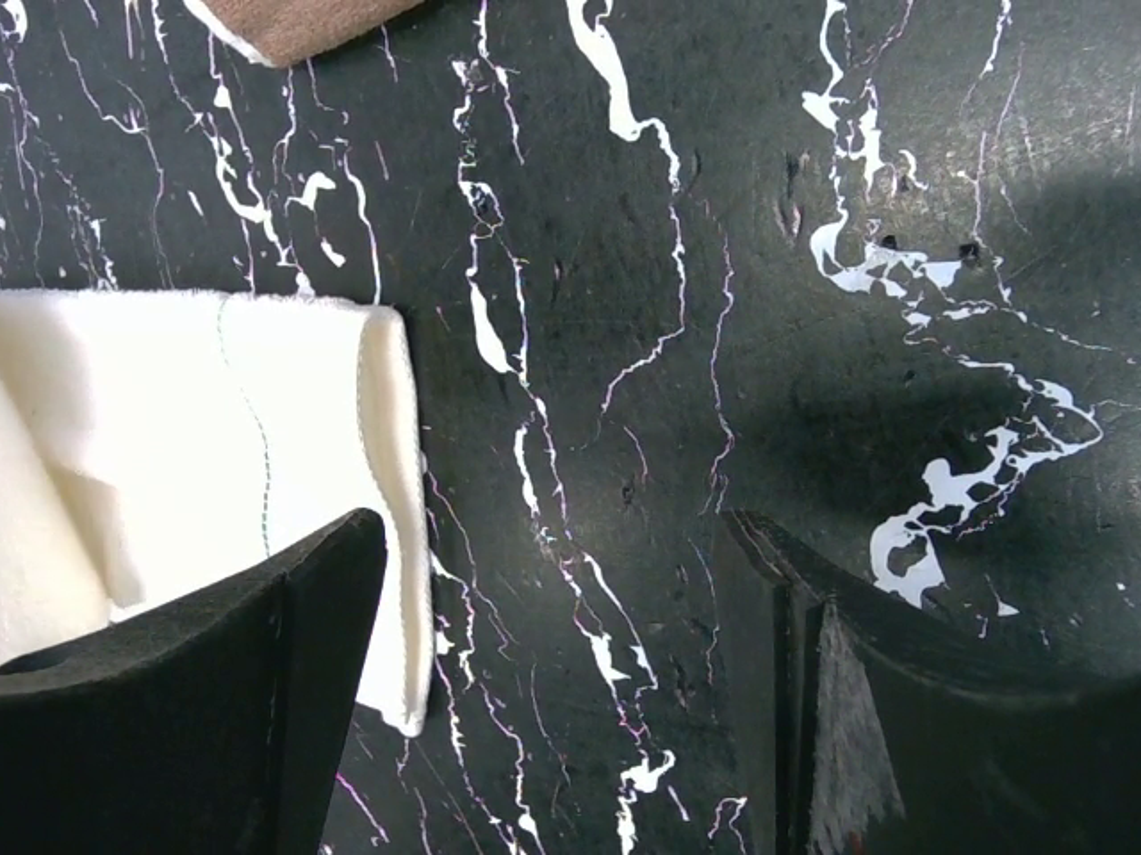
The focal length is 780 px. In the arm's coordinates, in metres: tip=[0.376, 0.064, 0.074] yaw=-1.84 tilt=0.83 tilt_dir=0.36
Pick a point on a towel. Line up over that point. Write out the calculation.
Towel: pixel (102, 440)
Where the gripper would land: (679, 454)
Gap right in the picture ~ -0.247 m
Gap up in the picture ~ -0.026 m
Picture right, in the arm's axes = (cos(yaw), sin(yaw)) = (cos(-1.84), sin(-1.84)) = (-0.266, -0.964)
Picture up, in the arm's axes = (-sin(yaw), cos(yaw)) = (0.964, -0.266)
Move = gap right * picture right + gap up * picture up = -0.247 * (-0.266, -0.964) + (-0.026) * (0.964, -0.266) = (0.041, 0.245) m
Target = tip + move = (0.376, 0.064) + (0.041, 0.245) = (0.417, 0.309) m
Distance to move = sqrt(0.041**2 + 0.245**2) = 0.248 m
Lined up before the move (within 0.02 m)? 0.248 >= 0.02, so no
